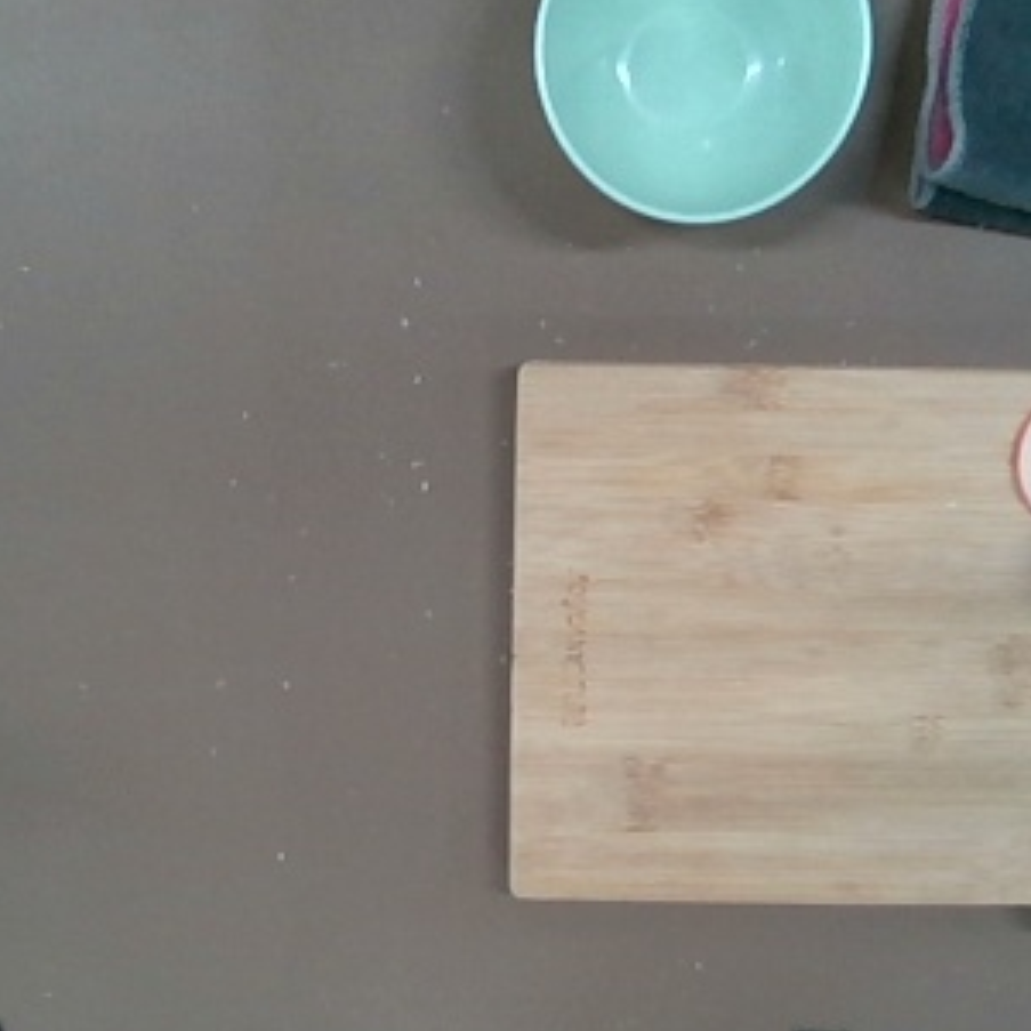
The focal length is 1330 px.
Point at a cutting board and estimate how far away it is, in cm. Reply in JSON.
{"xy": [834, 628], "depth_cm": 56.0}
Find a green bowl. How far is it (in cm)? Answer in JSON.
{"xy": [703, 49], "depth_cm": 50.5}
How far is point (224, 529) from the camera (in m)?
0.569
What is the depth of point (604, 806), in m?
0.583
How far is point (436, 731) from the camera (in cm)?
59.0
